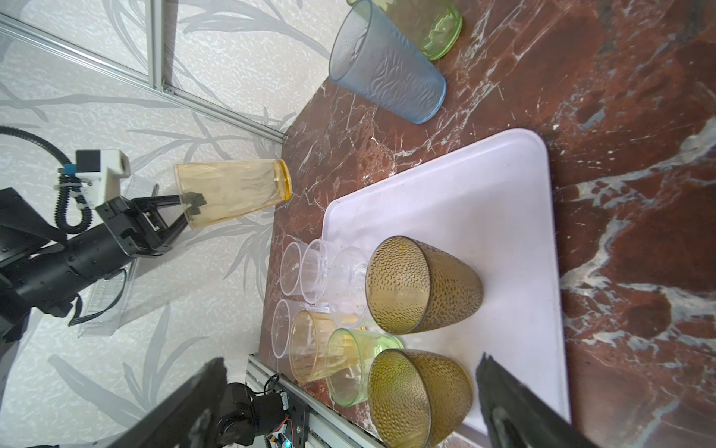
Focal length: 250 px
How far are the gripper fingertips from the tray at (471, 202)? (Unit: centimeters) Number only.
23.8

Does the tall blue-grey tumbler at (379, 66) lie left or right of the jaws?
right

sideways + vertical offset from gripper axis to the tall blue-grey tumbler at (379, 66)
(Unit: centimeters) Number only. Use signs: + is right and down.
(3.7, -10.9)

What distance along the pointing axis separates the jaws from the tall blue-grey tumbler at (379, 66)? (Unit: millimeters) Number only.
255

